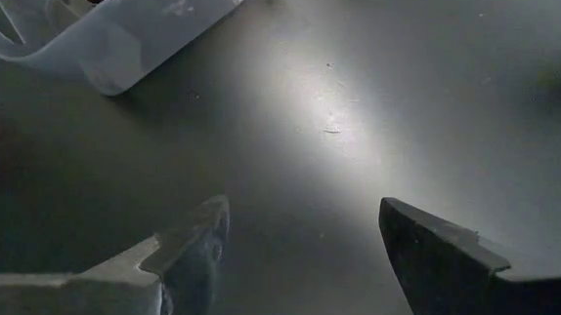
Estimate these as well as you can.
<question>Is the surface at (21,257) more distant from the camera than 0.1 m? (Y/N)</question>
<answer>Y</answer>
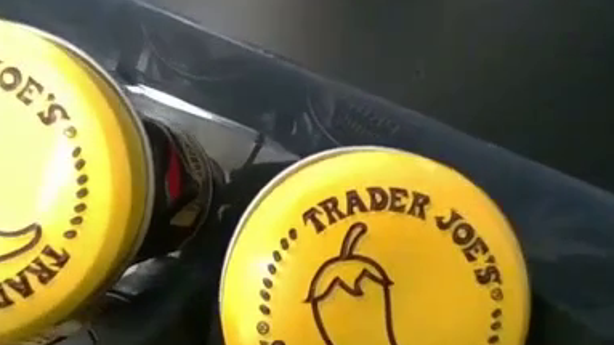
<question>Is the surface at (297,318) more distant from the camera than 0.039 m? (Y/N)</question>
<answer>Y</answer>
